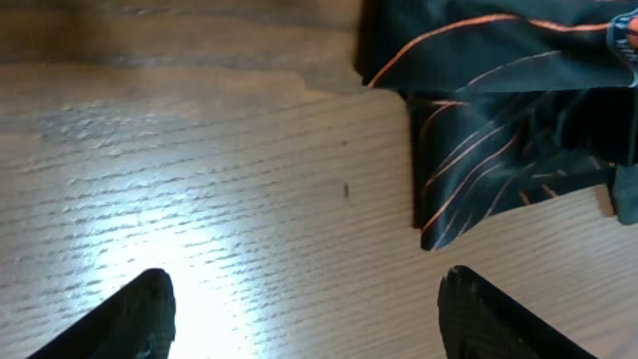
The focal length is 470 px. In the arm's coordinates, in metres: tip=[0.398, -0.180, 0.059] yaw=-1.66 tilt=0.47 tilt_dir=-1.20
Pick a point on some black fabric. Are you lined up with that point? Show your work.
Black fabric: pixel (569, 5)
Going straight down, the gripper lands at: (222, 180)
Offset right in the image ≈ 0.093 m
Offset up in the image ≈ 0.057 m
Image right, in the arm's axes = (cos(yaw), sin(yaw)) = (cos(-1.66), sin(-1.66)) = (-0.089, -0.996)
Image up, in the arm's axes = (-sin(yaw), cos(yaw)) = (0.996, -0.089)
Move = offset right · image right + offset up · image up = 0.093 · (-0.089, -0.996) + 0.057 · (0.996, -0.089) = (0.048, -0.098) m
New position = tip + move = (0.398, -0.180) + (0.048, -0.098) = (0.446, -0.278) m
Distance to move = √(0.048² + (-0.098)²) = 0.109 m
Lined up (within 0.02 m)? 0.109 ≥ 0.02, so no
